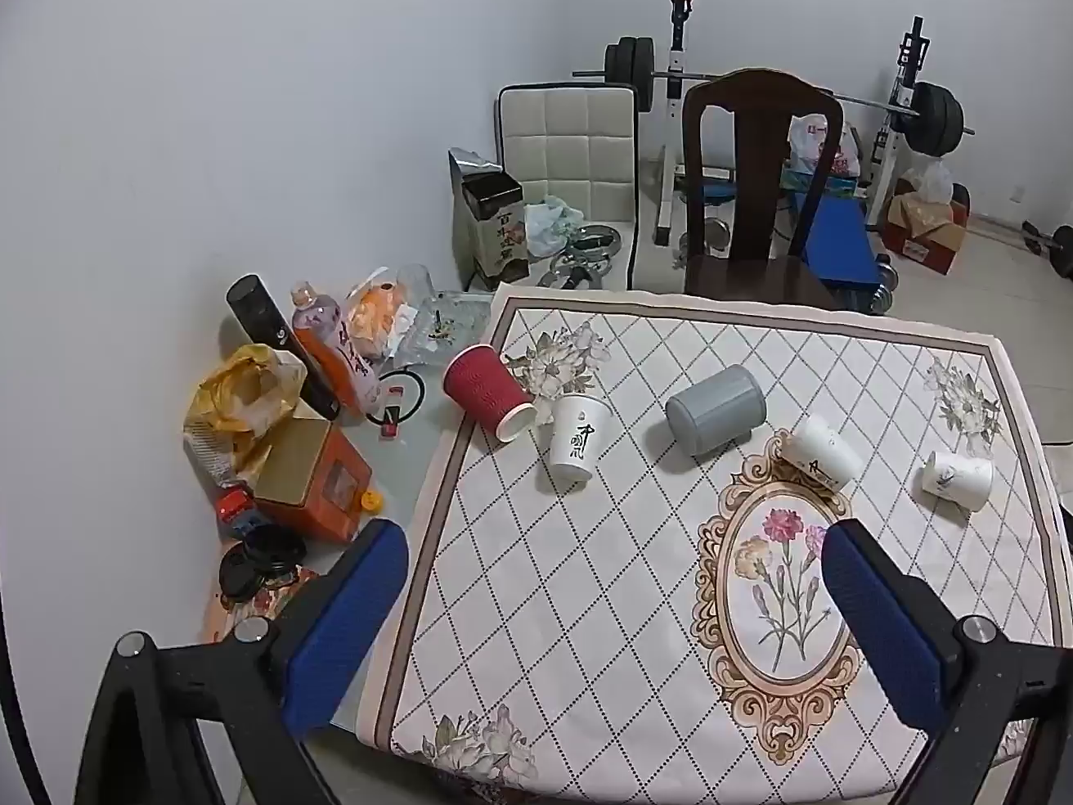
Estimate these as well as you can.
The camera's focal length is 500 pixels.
(1) From the camera's view, which way should the black bottle at [270, 328] be slid if it is meant to get closer to the white cup at [822, 452] sideways: right or left? Answer in JSON.
Solution: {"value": "right"}
(2) Splitting the photo down the middle, which half would be safe to throw away if the black bottle at [270, 328] is needed, right or left? Answer in JSON.
Solution: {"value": "right"}
(3) Suppose the robot is aiming for the white cup at [822, 452] but is positioned above the red ribbed cup at [488, 391] by mistake. To fix this, should it move left or right? Answer in JSON.
Solution: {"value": "right"}
